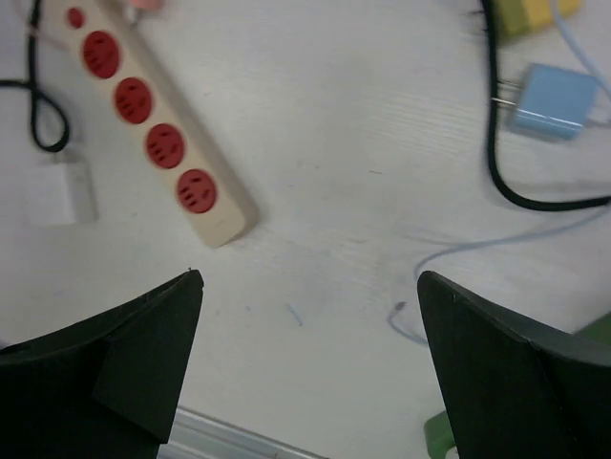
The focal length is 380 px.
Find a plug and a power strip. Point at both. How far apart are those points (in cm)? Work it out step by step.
Plug: pixel (58, 186), depth: about 33.5 cm
Power strip: pixel (117, 61), depth: about 29.9 cm
Offset in the image plane: about 12.0 cm
Depth offset = 33.5 - 29.9 = 3.6 cm
Total distance = sqrt(offset in the image plane^2 + depth offset^2) = sqrt(12.0^2 + 3.6^2) = 12.5 cm
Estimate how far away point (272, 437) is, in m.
0.369
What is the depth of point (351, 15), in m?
0.288
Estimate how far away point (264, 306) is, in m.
0.346
